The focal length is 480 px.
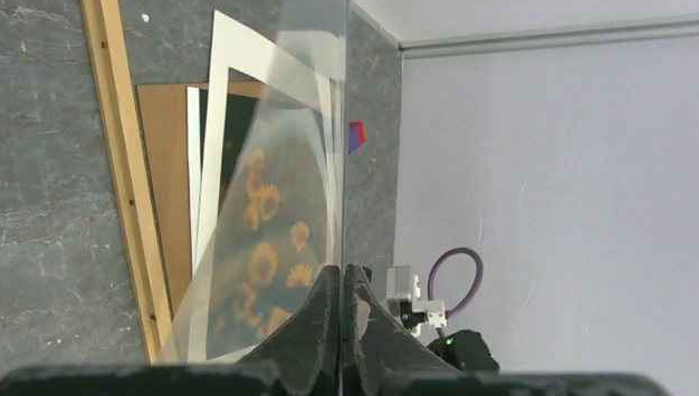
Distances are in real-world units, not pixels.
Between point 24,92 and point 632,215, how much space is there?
89.3cm

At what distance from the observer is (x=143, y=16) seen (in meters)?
0.406

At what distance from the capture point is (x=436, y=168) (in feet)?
3.243

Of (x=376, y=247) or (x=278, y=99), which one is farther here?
(x=376, y=247)

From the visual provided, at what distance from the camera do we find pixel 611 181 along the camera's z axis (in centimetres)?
86.0

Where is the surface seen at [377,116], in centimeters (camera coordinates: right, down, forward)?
(5.2, -14.8, 88.6)

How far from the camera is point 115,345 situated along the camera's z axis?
15.47 inches

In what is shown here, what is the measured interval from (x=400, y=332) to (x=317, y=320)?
17 mm

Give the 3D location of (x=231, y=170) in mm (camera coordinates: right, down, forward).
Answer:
(-125, -29, 512)

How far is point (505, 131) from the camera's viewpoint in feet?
3.072

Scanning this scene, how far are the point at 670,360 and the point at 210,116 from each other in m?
0.848

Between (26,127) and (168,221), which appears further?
(168,221)

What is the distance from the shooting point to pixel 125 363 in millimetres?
402

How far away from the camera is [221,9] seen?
0.493m

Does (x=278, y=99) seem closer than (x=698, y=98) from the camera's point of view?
Yes

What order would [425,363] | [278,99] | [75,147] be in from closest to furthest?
[425,363]
[75,147]
[278,99]

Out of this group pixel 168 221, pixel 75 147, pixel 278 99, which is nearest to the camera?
pixel 75 147

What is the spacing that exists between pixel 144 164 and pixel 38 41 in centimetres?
11.5

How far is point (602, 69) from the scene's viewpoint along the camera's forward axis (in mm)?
868

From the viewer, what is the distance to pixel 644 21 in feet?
2.692

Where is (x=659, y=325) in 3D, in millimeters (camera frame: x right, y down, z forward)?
(536, 220, 823)

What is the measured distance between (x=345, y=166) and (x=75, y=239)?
0.462 metres

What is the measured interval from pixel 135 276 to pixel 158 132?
12.6 cm
